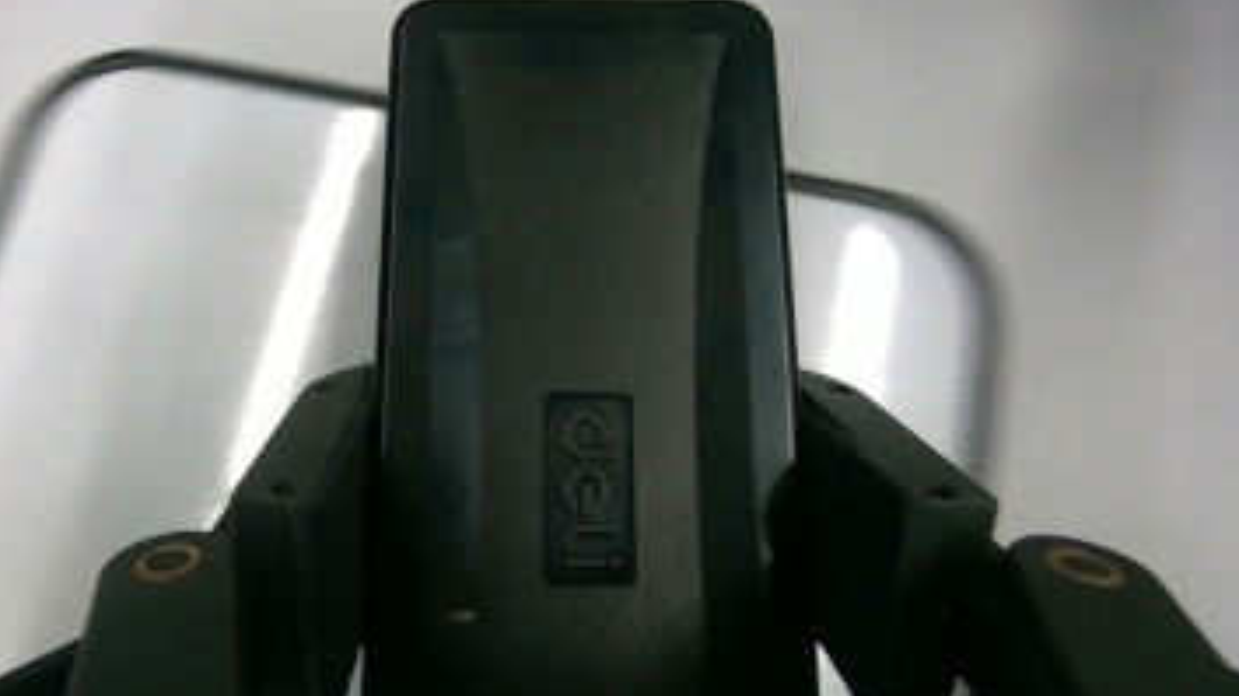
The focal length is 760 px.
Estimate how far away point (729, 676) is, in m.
0.07
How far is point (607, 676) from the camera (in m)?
0.07
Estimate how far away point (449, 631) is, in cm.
7.3
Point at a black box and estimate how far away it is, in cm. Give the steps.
Location: (579, 393)
Edges: (383, 396), (792, 396)
Size in pixels = 792 - 383 = 409 px
True size ≈ 4.2 cm
Distance = focal length × true size / size in pixels = 760 × 4.2 / 409 = 7.8 cm
